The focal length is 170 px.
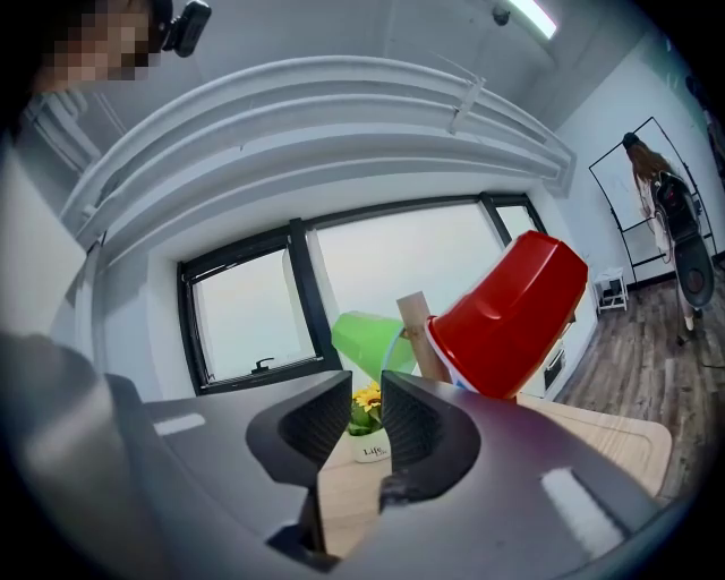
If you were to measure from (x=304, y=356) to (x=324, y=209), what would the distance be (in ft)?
3.04

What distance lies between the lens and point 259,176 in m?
0.78

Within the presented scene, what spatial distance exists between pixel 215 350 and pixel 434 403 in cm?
135.4

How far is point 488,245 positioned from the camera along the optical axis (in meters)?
1.30

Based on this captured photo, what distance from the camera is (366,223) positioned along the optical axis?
3.884 feet

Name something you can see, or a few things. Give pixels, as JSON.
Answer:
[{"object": "green cup", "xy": [368, 347]}]

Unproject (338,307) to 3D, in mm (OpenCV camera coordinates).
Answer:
(-168, 127, 1043)

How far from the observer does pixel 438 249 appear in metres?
1.22

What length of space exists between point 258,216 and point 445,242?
130.3 cm

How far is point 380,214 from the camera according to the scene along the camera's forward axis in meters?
1.19

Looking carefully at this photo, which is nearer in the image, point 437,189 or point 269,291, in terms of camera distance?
point 269,291

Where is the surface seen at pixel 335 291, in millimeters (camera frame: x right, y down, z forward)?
(-186, 29, 1066)

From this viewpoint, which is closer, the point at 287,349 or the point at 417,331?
the point at 417,331

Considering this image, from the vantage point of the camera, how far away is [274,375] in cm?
85.3

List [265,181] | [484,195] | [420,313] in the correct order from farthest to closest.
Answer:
[484,195] > [265,181] > [420,313]

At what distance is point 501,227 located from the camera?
127.7cm

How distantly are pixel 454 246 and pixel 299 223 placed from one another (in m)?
1.15

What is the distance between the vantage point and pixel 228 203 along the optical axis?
720mm
